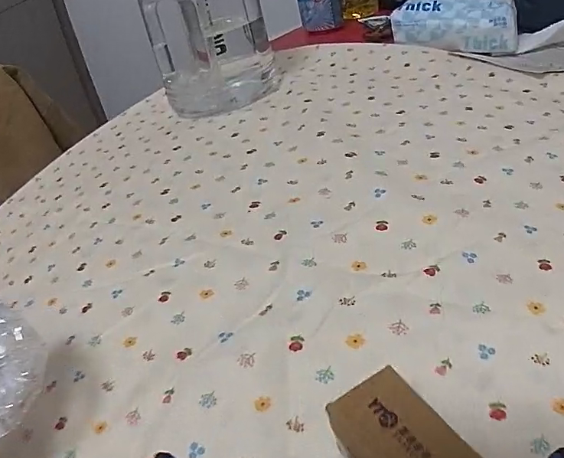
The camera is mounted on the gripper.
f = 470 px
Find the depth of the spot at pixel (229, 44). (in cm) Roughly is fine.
43
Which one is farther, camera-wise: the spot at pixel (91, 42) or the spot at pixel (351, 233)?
spot at pixel (91, 42)
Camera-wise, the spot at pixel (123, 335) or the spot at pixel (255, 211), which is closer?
spot at pixel (123, 335)
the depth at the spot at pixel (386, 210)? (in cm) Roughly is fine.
26
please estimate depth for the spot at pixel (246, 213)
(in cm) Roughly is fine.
29
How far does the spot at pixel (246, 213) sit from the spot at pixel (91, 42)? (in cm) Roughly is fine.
165
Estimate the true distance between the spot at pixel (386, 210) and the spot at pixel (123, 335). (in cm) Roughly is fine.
16
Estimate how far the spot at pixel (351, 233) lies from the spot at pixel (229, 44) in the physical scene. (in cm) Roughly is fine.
27
